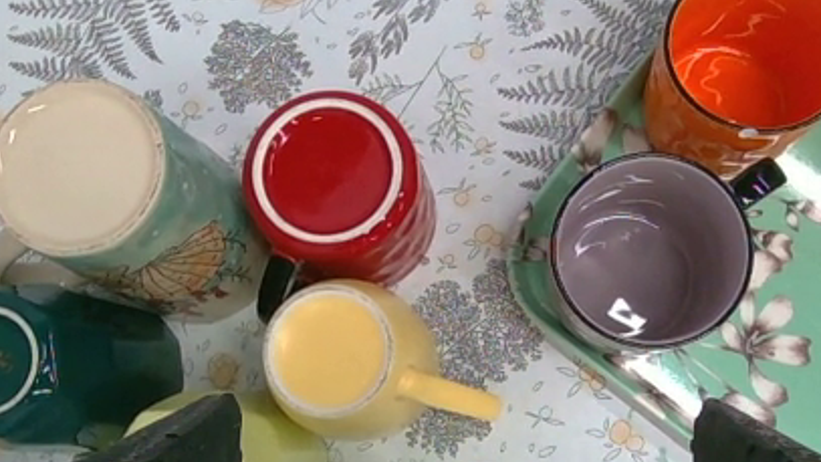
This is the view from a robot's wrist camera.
Increasing the gripper's distance from the butterfly-patterned mug @ <105, 186> requires a lateral move to the right.
The correct sideways move for the gripper to avoid the orange mug @ <755, 45> is to the left.
The teal mug @ <15, 364> sits, compared with the orange mug @ <755, 45>, to the left in the photo.
To avoid the grey-purple mug @ <650, 251>, the gripper should sidestep left.
Toward the teal mug @ <15, 364>, the butterfly-patterned mug @ <105, 186> must move in the image in this vertical direction: down.
